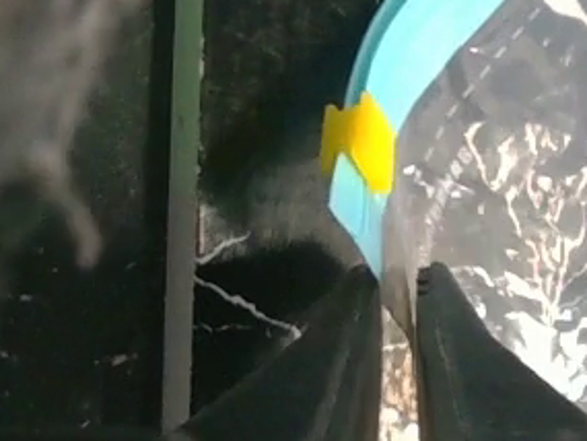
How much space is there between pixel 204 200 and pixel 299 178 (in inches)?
0.68

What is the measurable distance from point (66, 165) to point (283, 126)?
3.6 centimetres

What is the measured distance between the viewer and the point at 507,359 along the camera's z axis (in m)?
0.100

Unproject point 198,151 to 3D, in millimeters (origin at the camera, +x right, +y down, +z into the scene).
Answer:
(-15, -12, 153)

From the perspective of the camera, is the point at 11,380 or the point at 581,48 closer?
the point at 11,380

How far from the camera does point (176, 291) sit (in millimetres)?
154

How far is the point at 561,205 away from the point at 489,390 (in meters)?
0.099

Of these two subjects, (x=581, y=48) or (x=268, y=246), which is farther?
(x=581, y=48)

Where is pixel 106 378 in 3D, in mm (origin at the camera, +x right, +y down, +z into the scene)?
(-30, 25, 153)

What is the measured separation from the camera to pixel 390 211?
163mm

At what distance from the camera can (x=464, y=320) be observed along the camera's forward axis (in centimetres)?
11.3

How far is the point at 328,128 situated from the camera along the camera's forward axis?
0.477 ft

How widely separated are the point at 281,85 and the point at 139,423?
0.061 meters

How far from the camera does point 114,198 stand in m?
0.151

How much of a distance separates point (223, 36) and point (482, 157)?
0.184 ft

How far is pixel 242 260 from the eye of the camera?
15.6cm

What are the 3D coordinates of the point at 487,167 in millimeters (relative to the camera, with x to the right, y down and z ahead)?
(38, -10, 172)

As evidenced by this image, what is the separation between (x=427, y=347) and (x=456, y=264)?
2.45 inches

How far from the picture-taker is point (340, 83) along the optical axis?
160mm

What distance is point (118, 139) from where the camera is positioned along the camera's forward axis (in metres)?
0.150
